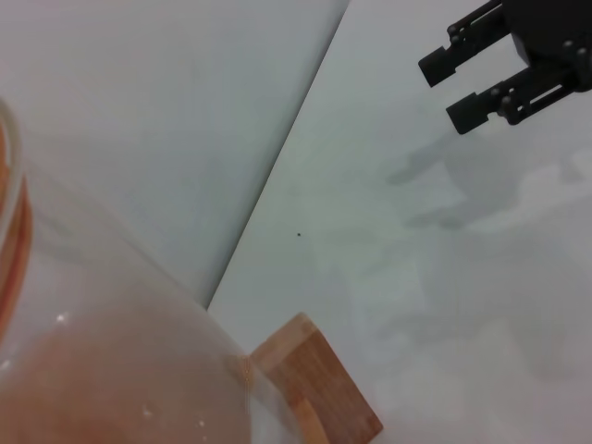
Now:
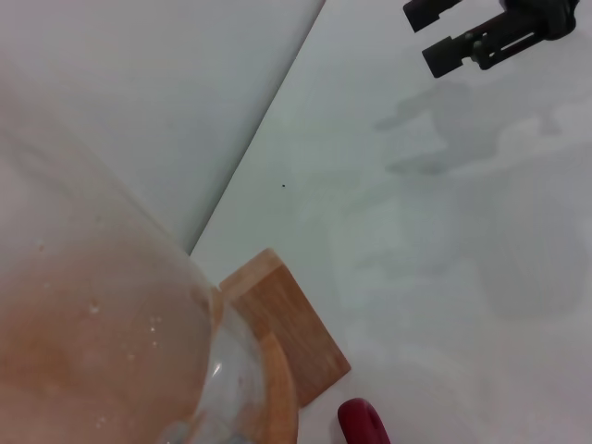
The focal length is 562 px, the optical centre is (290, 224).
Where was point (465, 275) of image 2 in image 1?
[494, 327]
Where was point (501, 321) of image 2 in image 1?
[535, 375]
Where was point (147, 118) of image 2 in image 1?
[163, 176]
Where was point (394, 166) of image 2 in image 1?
[411, 216]
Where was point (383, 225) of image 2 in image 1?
[404, 276]
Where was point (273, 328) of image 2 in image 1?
[307, 395]
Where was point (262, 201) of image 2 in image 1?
[278, 253]
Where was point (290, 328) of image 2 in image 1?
[324, 394]
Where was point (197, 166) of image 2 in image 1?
[211, 220]
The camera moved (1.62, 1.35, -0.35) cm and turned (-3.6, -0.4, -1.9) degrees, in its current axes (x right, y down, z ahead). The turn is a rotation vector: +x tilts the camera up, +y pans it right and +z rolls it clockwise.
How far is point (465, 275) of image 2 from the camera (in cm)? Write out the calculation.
Same point in image 1: (494, 327)
Lens distortion: small
Without the rotation = (494, 327) rotated by (3.6, 0.4, 1.9) degrees = (493, 298)
Shift in x = 493 - 465 = 28 px
Pixels from centre = 493 - 290 = 203 px
Depth = (focal length × move right - pixels from centre × move ahead) / shift = (562 × 1.62 - 203 × (-0.35)) / 28 = (910.44 - (-71.05)) / 28 = 981.49 / 28 = 35.1 cm
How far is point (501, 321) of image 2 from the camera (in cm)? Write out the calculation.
Same point in image 1: (535, 375)
Lens distortion: small
Without the rotation = (535, 375) rotated by (3.6, 0.4, 1.9) degrees = (531, 346)
Shift in x = 531 - 501 = 30 px
Pixels from centre = 531 - 290 = 241 px
Depth = (focal length × move right - pixels from centre × move ahead) / shift = (562 × 1.62 - 241 × (-0.35)) / 30 = (910.44 - (-84.35)) / 30 = 994.79 / 30 = 33.2 cm
